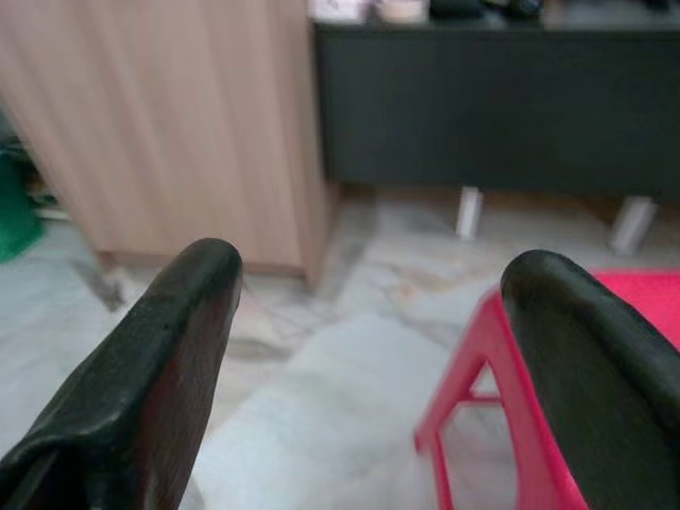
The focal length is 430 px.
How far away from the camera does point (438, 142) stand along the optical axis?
3.044 feet

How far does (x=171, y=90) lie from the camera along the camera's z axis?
2.513 feet

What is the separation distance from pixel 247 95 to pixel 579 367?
2.504ft

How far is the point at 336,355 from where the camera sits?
91.9 cm

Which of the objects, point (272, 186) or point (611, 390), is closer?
point (611, 390)

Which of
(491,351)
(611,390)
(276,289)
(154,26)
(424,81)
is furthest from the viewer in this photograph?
(276,289)

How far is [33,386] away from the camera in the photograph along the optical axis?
2.910 ft

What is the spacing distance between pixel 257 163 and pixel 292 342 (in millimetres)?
393

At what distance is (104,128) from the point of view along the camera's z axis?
840mm

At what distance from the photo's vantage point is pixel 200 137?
0.818 meters

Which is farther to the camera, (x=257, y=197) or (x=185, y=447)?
(x=257, y=197)

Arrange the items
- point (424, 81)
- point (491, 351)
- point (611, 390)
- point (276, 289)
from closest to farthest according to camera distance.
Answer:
point (611, 390), point (491, 351), point (424, 81), point (276, 289)

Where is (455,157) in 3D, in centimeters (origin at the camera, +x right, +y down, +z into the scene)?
(24.6, -20.6, 94.3)

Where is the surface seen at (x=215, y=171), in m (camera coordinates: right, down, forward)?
(-0.255, -0.161, 0.863)

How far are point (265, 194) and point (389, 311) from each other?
1.278ft

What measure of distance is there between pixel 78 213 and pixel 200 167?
36.4cm

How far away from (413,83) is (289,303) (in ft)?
1.842

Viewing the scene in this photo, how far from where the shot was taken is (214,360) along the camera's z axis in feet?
0.288

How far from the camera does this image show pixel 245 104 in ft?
2.491

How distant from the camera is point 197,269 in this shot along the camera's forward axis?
0.279 ft

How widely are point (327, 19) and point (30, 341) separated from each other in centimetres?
95.3

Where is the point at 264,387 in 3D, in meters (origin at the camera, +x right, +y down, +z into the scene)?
(-0.159, 0.274, 0.870)
